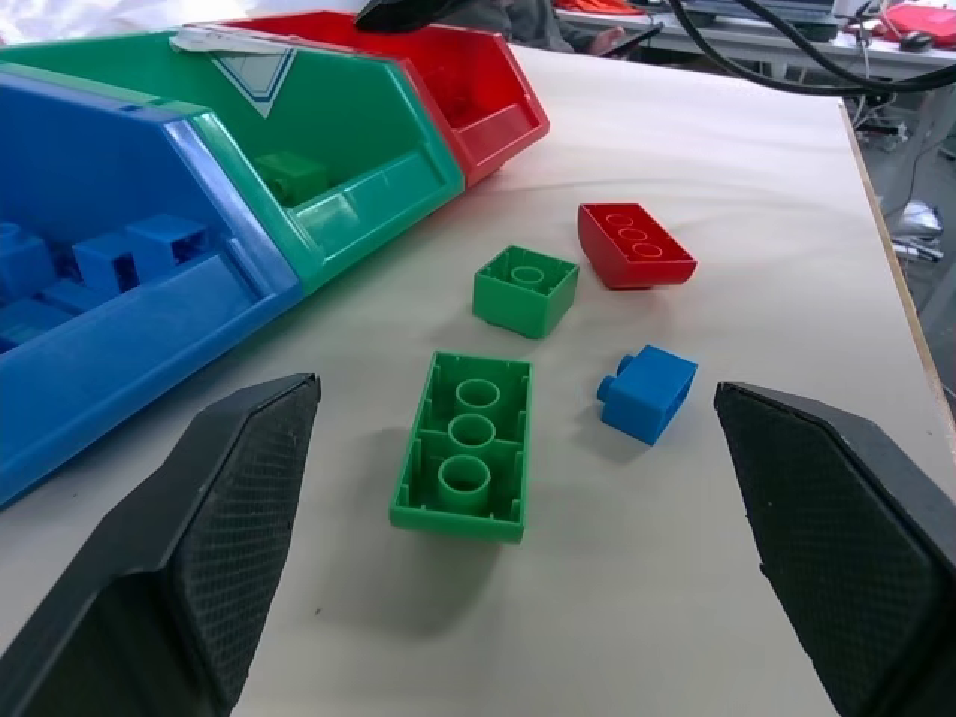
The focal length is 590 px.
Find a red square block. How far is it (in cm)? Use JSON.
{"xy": [632, 253], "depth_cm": 25.6}
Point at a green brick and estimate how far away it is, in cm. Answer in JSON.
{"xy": [463, 486], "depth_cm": 15.1}
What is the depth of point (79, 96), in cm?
18.8
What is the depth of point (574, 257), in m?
0.289
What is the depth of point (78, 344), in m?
0.147
